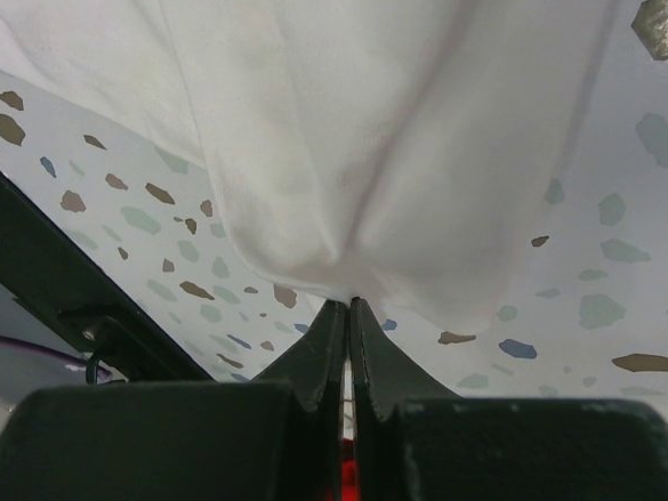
Prompt: depth from camera for the spot at (209, 481)
Reply in plain English.
Response: It's roughly 3.0 cm from the lens.

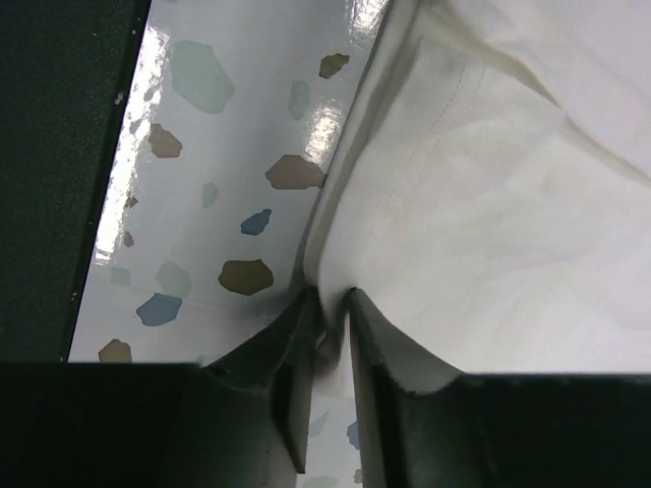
Prompt: depth from camera for the spot at (496, 52)
Reply in plain English.
Response: It's roughly 12.1 cm from the lens.

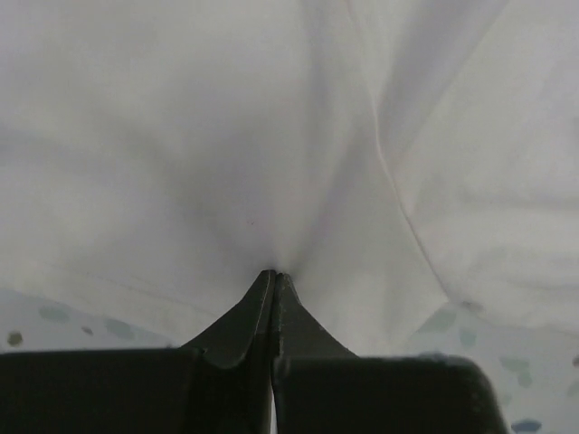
Prompt: depth from camera for the spot at (120, 288)
Reply in plain English.
Response: It's roughly 15.9 cm from the lens.

